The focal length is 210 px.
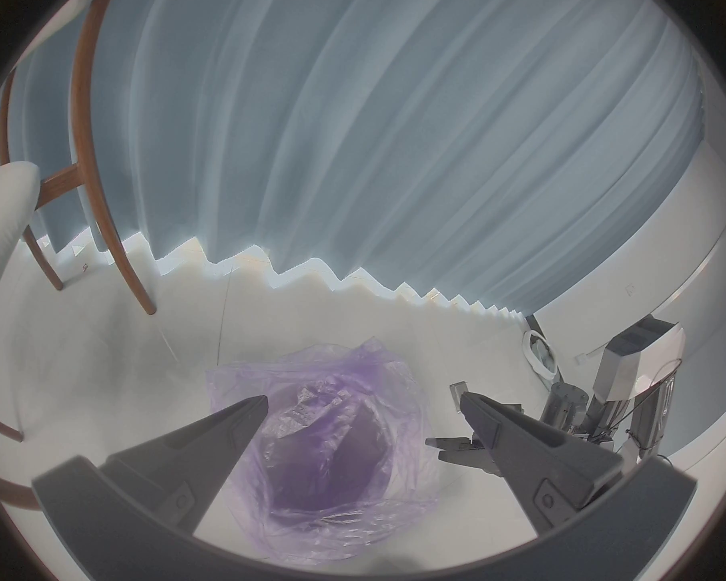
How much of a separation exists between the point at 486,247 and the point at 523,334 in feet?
4.05

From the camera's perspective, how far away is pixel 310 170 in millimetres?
387

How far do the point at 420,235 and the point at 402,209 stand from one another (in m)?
0.10

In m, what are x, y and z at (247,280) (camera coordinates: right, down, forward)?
(-0.352, -0.032, 0.585)

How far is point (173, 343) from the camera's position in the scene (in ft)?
1.23

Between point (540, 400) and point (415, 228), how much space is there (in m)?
1.47

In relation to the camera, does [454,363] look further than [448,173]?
Yes

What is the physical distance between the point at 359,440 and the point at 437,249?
1.955ft

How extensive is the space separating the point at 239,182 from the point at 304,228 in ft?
0.70

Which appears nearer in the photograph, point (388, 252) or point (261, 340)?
point (261, 340)

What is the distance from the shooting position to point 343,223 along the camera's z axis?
0.58m

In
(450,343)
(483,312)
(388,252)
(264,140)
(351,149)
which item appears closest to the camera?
(264,140)

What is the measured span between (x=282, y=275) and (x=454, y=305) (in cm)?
87.6

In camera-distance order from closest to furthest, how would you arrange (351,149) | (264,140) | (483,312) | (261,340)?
(264,140), (351,149), (261,340), (483,312)

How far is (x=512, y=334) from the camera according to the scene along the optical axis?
1289 millimetres

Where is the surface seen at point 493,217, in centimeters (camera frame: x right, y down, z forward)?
(42.1, -23.7, 58.6)

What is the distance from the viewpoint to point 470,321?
106.5cm

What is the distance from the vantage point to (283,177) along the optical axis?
0.40 metres

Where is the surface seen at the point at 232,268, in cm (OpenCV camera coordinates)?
(-40.6, -7.2, 58.0)

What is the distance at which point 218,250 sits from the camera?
0.50 m

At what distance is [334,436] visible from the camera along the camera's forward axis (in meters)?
0.24

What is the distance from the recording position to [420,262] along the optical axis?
71.6cm

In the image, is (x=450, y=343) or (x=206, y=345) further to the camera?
(x=450, y=343)
